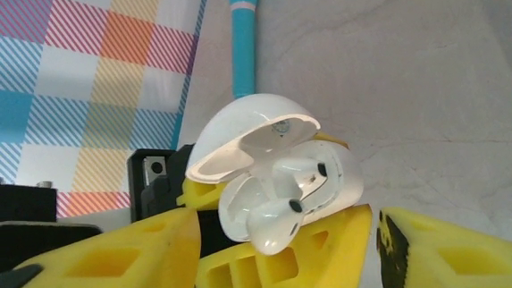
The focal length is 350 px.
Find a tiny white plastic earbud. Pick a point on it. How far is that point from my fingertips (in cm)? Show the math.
Where the fingertips would meet: pixel (287, 225), depth ≈ 9.3 cm
Tiny white plastic earbud: pixel (274, 222), depth ≈ 9.1 cm
Forward = object depth - fingertip depth = 9.1 - 9.3 = -0.2 cm
Right of the fingertips ≈ -0.3 cm
Down from the fingertips ≈ -0.1 cm
Total distance = √(forward² + right² + down²) = √((-0.2)² + (-0.3)² + (-0.1)²) = 0.4 cm
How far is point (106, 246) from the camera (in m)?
0.070
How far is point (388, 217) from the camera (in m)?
0.083
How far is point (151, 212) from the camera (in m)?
0.144
